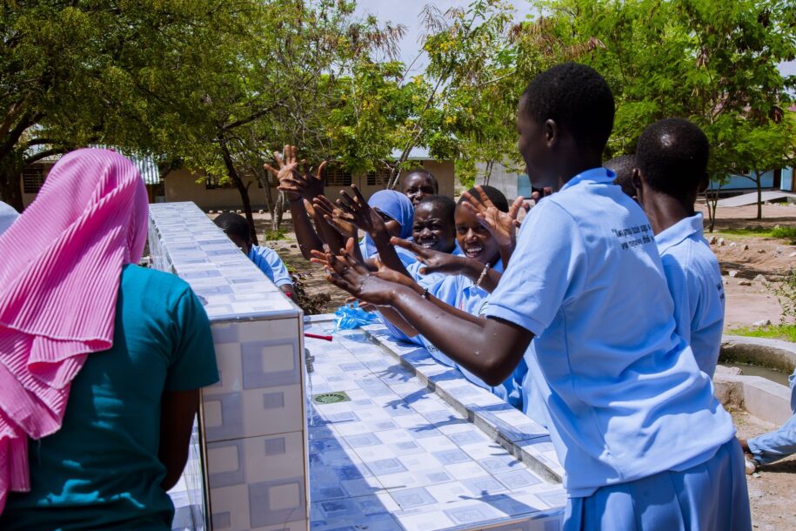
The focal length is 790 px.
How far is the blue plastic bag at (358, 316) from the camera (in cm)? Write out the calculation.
Edge pixels: (334, 320), (376, 314)
Physical size ≈ 25.1 cm
Size in the image = √((376 − 334)² + (320 − 314)²) = 42 px
Distance from the camera = focal length × physical size / size in the image = 790 × 25.1 / 42 = 472.1 cm
